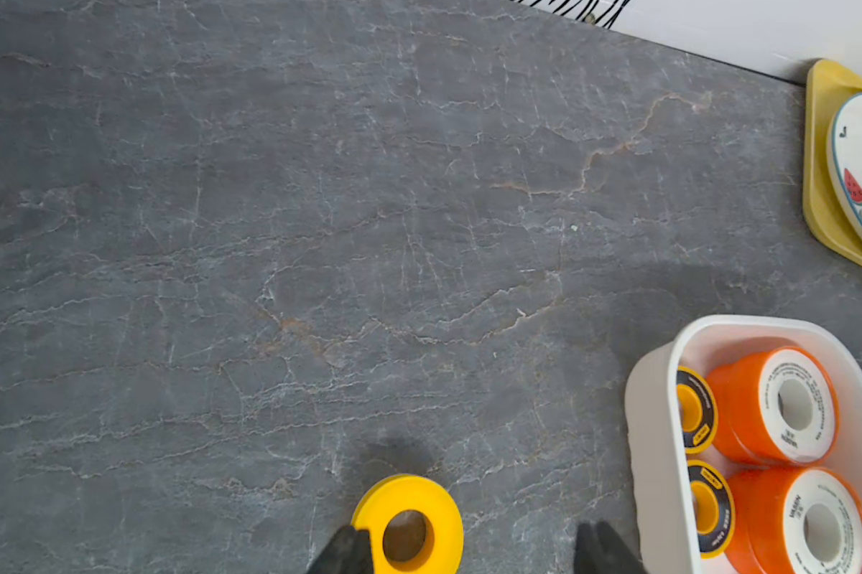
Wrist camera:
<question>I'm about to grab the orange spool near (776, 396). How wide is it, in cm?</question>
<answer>8.1 cm.</answer>
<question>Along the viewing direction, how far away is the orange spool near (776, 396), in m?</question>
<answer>0.313 m.</answer>
